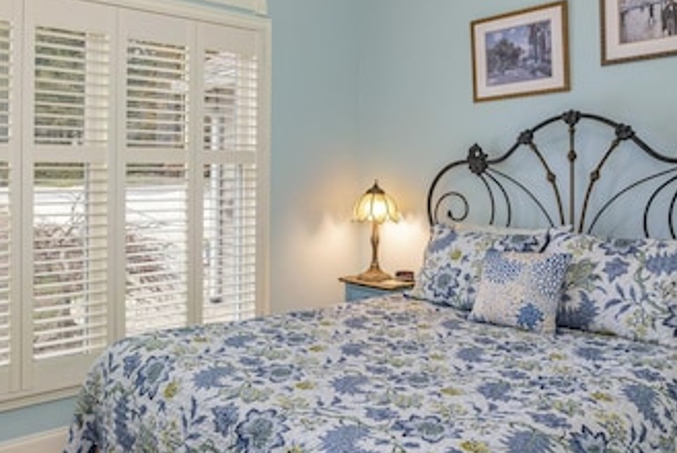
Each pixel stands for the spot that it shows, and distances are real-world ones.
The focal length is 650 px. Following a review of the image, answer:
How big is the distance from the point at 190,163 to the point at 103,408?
1490 mm

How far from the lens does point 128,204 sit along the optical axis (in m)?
3.15

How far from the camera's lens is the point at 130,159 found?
10.3ft

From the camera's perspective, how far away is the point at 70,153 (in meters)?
2.91

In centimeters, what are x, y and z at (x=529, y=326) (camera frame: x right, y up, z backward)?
(73, -39, -266)

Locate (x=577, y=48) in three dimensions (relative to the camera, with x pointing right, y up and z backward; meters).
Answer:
(1.16, 0.88, -3.34)

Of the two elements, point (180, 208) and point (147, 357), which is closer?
point (147, 357)

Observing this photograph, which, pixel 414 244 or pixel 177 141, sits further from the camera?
pixel 414 244

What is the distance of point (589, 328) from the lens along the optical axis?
2673mm

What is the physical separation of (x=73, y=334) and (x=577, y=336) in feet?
7.22

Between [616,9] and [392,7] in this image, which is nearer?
[616,9]

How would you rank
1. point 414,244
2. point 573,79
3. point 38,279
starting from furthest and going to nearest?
point 414,244, point 573,79, point 38,279

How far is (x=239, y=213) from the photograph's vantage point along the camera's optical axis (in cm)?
367

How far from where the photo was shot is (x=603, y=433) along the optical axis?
1.75 metres

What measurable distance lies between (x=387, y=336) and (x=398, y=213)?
1674 millimetres

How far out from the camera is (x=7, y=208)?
2732mm

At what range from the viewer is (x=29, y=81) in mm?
2759

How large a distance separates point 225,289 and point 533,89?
6.44ft

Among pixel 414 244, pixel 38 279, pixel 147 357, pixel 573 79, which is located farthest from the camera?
pixel 414 244

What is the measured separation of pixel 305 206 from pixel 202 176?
2.68 ft

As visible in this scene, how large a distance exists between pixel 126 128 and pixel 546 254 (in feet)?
6.58

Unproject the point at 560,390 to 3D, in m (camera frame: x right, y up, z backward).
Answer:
(0.62, -0.46, -1.95)

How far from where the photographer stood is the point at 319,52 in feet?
13.4
